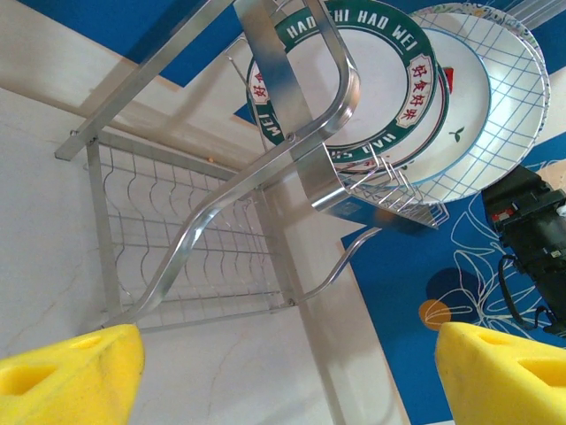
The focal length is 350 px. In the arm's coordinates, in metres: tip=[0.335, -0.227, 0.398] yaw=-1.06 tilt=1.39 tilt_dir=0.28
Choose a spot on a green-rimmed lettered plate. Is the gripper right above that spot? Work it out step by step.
Green-rimmed lettered plate: pixel (382, 87)
Where the gripper would land: left of the image
Offset right in the image ~ 0.093 m
Offset up in the image ~ 0.278 m
Image right, in the arm's axes = (cos(yaw), sin(yaw)) = (cos(-1.06), sin(-1.06)) = (0.489, -0.872)
Image up, in the arm's axes = (-sin(yaw), cos(yaw)) = (0.872, 0.489)
Move = offset right * image right + offset up * image up = 0.093 * (0.489, -0.872) + 0.278 * (0.872, 0.489) = (0.288, 0.055) m
New position = tip + move = (0.335, -0.227) + (0.288, 0.055) = (0.623, -0.172) m
Distance to move = sqrt(0.288**2 + 0.055**2) = 0.293 m
Lined up (within 0.02 m)? 0.293 >= 0.02, so no
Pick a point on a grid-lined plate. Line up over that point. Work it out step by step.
Grid-lined plate: pixel (504, 106)
Where the gripper would land: left of the image
Offset right in the image ~ 0.225 m
Offset up in the image ~ 0.326 m
Image right, in the arm's axes = (cos(yaw), sin(yaw)) = (cos(-1.06), sin(-1.06)) = (0.489, -0.872)
Image up, in the arm's axes = (-sin(yaw), cos(yaw)) = (0.872, 0.489)
Move = offset right * image right + offset up * image up = 0.225 * (0.489, -0.872) + 0.326 * (0.872, 0.489) = (0.394, -0.037) m
New position = tip + move = (0.335, -0.227) + (0.394, -0.037) = (0.729, -0.264) m
Distance to move = sqrt(0.394**2 + (-0.037)**2) = 0.396 m
Lined up already (within 0.02 m)? 0.396 >= 0.02, so no
